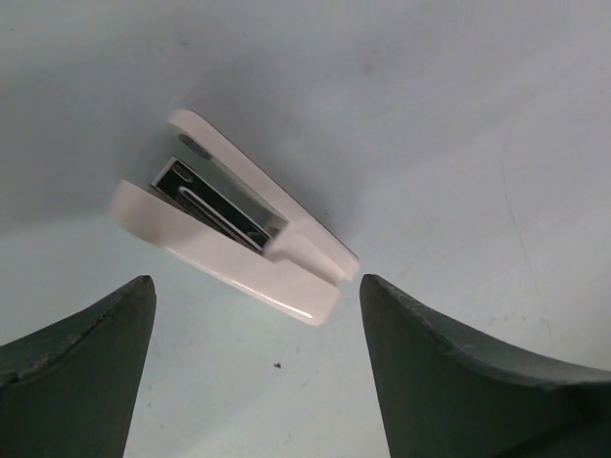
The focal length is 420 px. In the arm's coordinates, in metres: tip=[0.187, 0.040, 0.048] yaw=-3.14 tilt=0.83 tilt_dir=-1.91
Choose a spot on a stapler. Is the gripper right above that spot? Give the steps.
Stapler: at (237, 220)
Where the gripper would land: (241, 276)
Offset right in the image ≈ 0.003 m
Offset up in the image ≈ 0.020 m
Image right, in the arm's axes = (cos(yaw), sin(yaw)) = (cos(-3.14), sin(-3.14)) = (-1.000, -0.002)
Image up, in the arm's axes = (-sin(yaw), cos(yaw)) = (0.002, -1.000)
Move = offset right × image right + offset up × image up = 0.003 × (-1.000, -0.002) + 0.020 × (0.002, -1.000) = (-0.003, -0.020) m
Target = tip + move = (0.187, 0.040) + (-0.003, -0.020) = (0.184, 0.020) m
Length of the move = √((-0.003)² + (-0.020)²) = 0.02022 m
Lined up (within 0.02 m)? 0.02022 ≥ 0.02, so no
